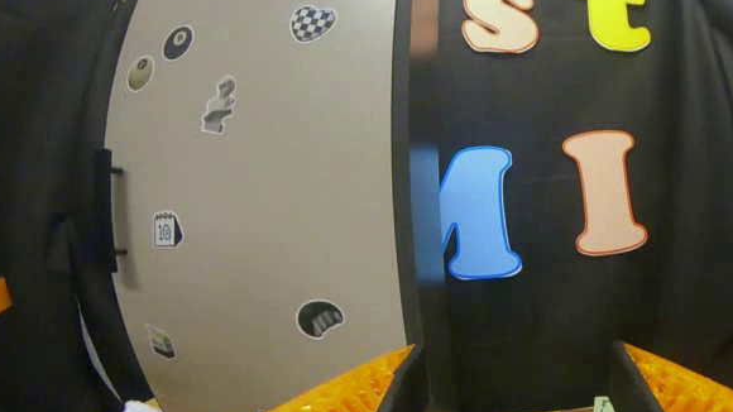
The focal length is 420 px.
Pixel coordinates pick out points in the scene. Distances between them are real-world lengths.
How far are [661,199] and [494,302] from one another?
48.0 centimetres

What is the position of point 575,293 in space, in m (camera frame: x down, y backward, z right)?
(0.239, -0.807, 0.462)

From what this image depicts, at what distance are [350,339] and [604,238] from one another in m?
0.69

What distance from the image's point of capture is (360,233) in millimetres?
365

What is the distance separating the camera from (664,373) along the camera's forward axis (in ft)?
0.30

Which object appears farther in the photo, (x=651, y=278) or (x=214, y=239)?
(x=651, y=278)

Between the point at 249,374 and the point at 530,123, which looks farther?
the point at 530,123

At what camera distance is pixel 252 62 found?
368 mm

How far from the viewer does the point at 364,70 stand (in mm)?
363

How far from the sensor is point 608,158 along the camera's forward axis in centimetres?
77.8

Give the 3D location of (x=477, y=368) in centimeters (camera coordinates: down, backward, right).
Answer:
(46.1, -89.9, 24.2)

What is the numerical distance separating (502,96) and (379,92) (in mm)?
627

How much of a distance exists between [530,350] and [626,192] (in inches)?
19.26

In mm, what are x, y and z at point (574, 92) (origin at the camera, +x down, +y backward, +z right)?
(-307, -815, 475)

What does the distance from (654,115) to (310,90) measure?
0.80 meters

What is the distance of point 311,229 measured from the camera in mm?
369

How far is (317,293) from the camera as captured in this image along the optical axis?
370 millimetres

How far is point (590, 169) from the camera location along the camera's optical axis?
2.609 feet

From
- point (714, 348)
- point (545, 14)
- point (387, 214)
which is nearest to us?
point (387, 214)

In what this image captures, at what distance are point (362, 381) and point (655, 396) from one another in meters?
0.09

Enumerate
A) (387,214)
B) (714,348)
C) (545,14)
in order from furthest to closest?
(545,14), (714,348), (387,214)

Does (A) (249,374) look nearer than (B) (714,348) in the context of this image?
Yes

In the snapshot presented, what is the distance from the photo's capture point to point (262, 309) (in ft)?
1.22
